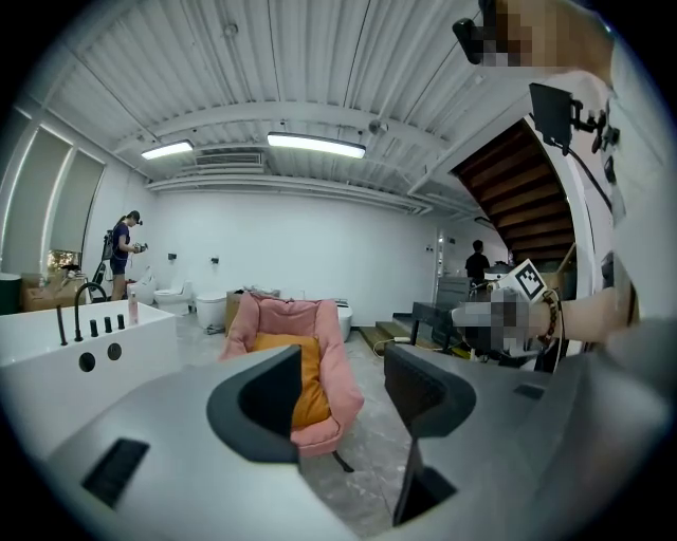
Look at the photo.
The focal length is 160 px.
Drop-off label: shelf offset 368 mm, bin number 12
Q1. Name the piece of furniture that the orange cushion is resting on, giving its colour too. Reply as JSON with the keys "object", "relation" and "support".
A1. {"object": "orange cushion", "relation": "on", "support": "pink chair"}

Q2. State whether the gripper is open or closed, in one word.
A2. open

Q3. What's the distance to the pillow at column 310, row 389 from the camera position? Roughly is fine.
A3. about 0.6 m

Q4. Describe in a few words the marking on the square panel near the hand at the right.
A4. black-and-white square fiducial pattern

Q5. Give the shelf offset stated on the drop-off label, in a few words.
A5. 368 mm

